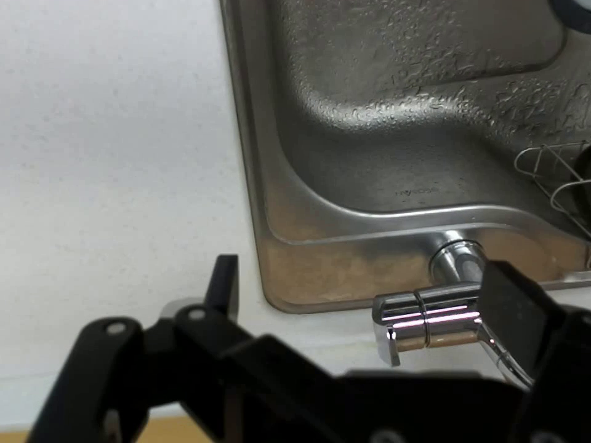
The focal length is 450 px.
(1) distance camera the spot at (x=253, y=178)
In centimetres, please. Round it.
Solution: Its depth is about 36 centimetres.
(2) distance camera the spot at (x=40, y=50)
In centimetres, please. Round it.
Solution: Its depth is about 28 centimetres.
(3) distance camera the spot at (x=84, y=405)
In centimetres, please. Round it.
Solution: Its depth is about 8 centimetres.
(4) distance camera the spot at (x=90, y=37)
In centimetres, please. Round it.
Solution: Its depth is about 28 centimetres.
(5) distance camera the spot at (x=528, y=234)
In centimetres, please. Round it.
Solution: Its depth is about 43 centimetres.
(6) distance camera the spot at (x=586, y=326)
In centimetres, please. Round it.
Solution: Its depth is about 12 centimetres.
